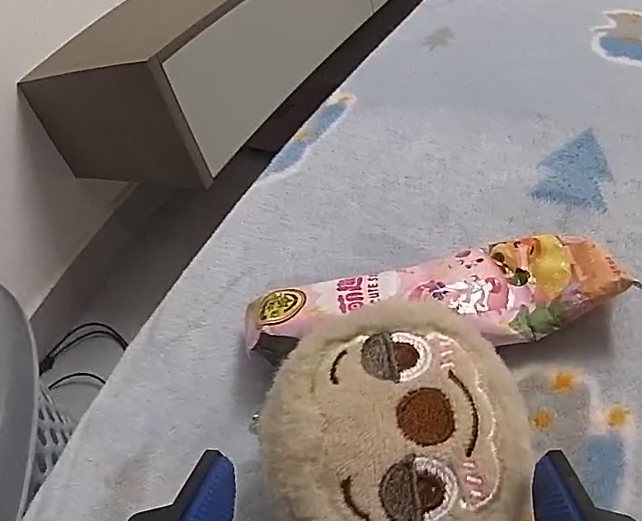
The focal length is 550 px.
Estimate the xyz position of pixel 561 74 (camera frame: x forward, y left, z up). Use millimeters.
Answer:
(268, -127, 106)

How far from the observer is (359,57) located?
1.291 m

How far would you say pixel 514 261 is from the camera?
169 mm

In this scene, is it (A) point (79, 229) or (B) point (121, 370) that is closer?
(B) point (121, 370)

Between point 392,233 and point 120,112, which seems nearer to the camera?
point 392,233

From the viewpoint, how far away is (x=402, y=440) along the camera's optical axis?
111 millimetres

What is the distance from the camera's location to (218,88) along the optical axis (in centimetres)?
69.7

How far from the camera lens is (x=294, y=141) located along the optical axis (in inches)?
10.77

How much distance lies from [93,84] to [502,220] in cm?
62.7

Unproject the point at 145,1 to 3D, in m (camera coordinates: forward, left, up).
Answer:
(0.811, 0.299, 0.436)

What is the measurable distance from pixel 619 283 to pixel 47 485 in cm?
20.8

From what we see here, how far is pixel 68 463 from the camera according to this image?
0.582 feet

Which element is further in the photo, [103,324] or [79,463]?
[103,324]

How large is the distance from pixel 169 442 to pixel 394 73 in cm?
23.0

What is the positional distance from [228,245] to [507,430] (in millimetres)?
150

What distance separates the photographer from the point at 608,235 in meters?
0.186

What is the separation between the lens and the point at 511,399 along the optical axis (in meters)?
0.121
